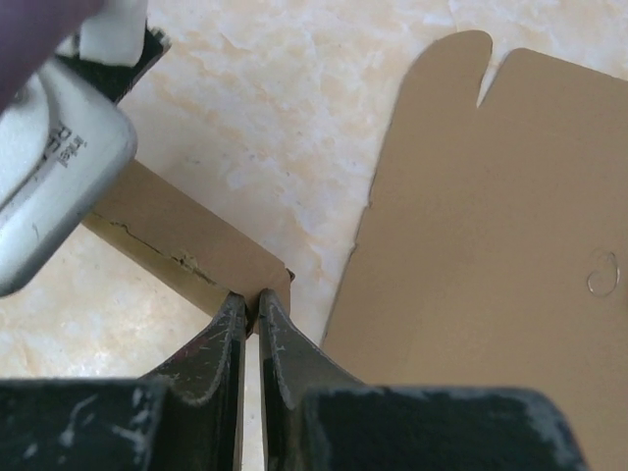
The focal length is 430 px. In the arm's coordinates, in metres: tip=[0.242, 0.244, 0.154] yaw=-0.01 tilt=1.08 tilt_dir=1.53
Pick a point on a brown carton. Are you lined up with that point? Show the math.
Brown carton: pixel (520, 223)
Where the gripper would land if it went straight down: (242, 312)
Gap right in the image ≈ 0.200 m
Gap up in the image ≈ 0.065 m
Image right, in the arm's axes = (cos(yaw), sin(yaw)) = (cos(-0.01), sin(-0.01)) = (1.000, -0.010)
Image up, in the arm's axes = (-sin(yaw), cos(yaw)) = (0.010, 1.000)
Move = gap right · image right + gap up · image up = 0.200 · (1.000, -0.010) + 0.065 · (0.010, 1.000) = (0.201, 0.063) m
Target = tip + move = (0.242, 0.244) + (0.201, 0.063) = (0.443, 0.307) m
Distance to move = √(0.201² + 0.063²) = 0.211 m
Lined up (within 0.02 m)? 0.211 ≥ 0.02, so no
